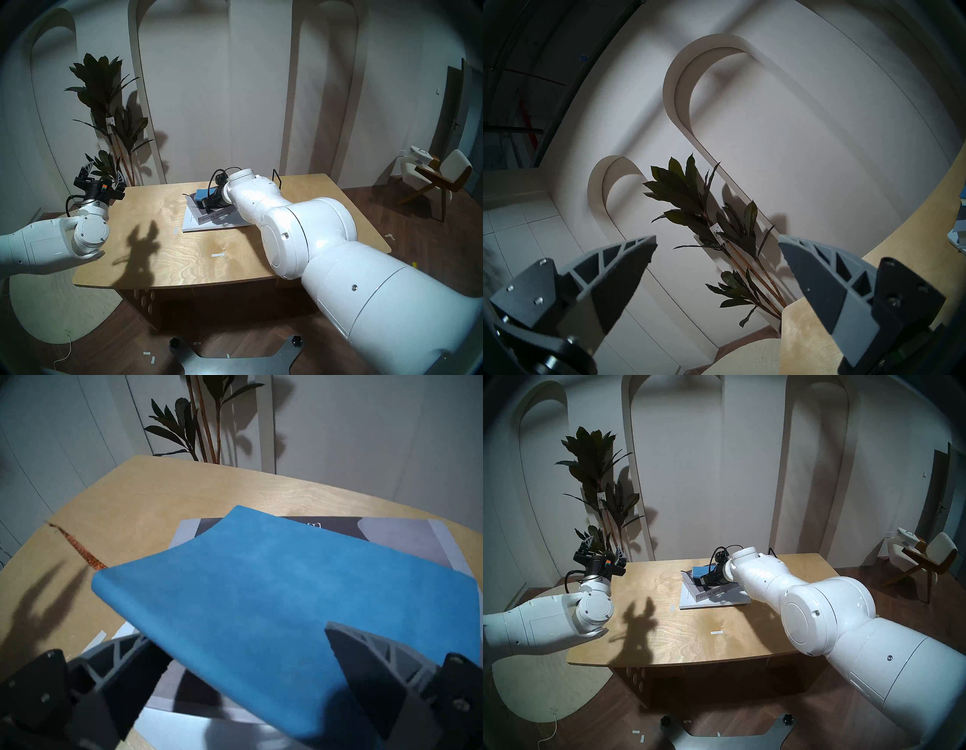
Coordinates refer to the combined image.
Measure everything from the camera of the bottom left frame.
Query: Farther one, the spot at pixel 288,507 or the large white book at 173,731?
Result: The spot at pixel 288,507 is more distant.
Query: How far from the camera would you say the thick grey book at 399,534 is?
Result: The thick grey book at 399,534 sits about 195 mm away.
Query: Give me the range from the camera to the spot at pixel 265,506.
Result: The spot at pixel 265,506 sits about 307 mm away.
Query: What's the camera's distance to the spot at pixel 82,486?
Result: Looks like 1934 mm.
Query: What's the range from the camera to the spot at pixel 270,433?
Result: It's 1235 mm away.
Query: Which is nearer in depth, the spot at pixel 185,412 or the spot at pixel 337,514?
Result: The nearer one is the spot at pixel 337,514.
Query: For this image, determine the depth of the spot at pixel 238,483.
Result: 357 mm from the camera.
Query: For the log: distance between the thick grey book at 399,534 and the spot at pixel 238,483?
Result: Looks like 255 mm.
